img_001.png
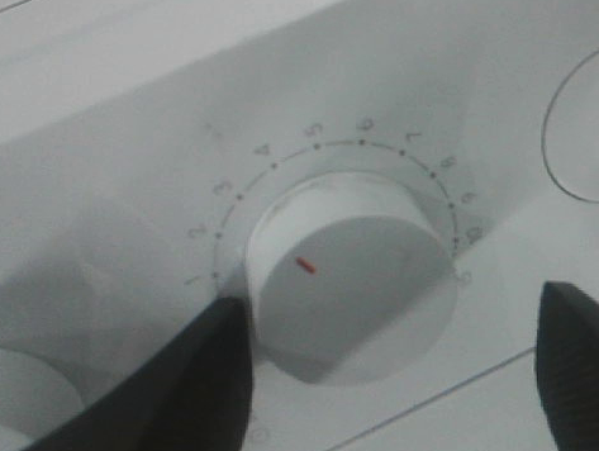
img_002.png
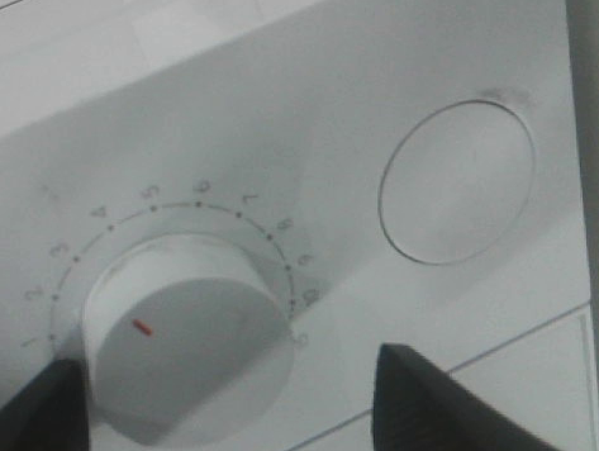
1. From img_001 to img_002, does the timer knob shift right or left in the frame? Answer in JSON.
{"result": "left"}
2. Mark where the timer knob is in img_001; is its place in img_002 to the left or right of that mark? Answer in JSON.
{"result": "left"}
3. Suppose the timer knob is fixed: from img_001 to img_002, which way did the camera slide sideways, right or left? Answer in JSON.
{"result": "right"}
